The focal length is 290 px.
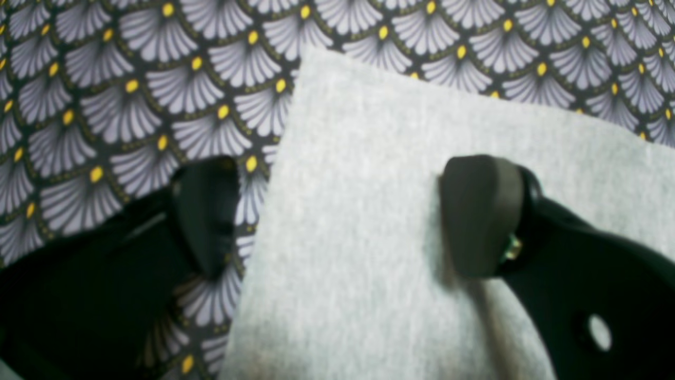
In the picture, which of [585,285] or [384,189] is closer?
[585,285]

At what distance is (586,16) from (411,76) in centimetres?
9.1

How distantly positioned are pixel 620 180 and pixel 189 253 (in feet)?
0.547

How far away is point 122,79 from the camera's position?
116 millimetres

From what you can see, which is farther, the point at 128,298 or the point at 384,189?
the point at 384,189

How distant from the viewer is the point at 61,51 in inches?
4.63

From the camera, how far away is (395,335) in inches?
4.19

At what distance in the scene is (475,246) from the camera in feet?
0.255

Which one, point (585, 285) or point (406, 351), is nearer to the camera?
point (585, 285)

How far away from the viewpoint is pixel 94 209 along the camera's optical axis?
0.359ft

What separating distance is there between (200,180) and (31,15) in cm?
13.3

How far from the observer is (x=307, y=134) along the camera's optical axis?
0.117m

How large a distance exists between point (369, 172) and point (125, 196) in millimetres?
96

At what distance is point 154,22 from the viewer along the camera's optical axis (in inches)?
4.69

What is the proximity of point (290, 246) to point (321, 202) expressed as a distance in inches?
0.81

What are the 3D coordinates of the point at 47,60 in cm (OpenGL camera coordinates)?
(-12.4, 5.6, -11.8)

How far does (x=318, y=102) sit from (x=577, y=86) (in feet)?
0.379

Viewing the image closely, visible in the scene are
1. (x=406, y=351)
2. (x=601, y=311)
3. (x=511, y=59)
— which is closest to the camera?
(x=601, y=311)

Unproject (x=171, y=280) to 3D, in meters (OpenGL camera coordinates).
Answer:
(-0.044, -0.022, -0.073)

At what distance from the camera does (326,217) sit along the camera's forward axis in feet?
0.367

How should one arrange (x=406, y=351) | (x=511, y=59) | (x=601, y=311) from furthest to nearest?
1. (x=511, y=59)
2. (x=406, y=351)
3. (x=601, y=311)

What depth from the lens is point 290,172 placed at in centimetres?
11.4

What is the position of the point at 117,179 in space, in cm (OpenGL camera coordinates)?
(-8.9, 0.5, -11.2)
